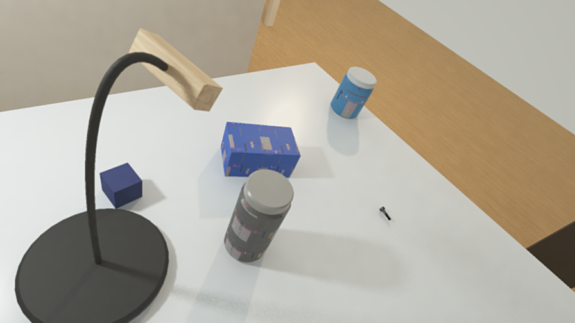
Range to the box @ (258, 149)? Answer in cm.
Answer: The camera depth at the box @ (258, 149) is 55.0 cm.
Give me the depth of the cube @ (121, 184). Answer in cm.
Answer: The depth of the cube @ (121, 184) is 45.0 cm.
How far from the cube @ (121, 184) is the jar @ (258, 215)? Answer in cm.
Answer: distance from the jar @ (258, 215) to the cube @ (121, 184) is roughly 21.3 cm
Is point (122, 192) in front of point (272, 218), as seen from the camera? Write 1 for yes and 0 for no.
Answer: 0
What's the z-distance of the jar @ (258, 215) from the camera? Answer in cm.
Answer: The z-distance from the camera to the jar @ (258, 215) is 38.5 cm.
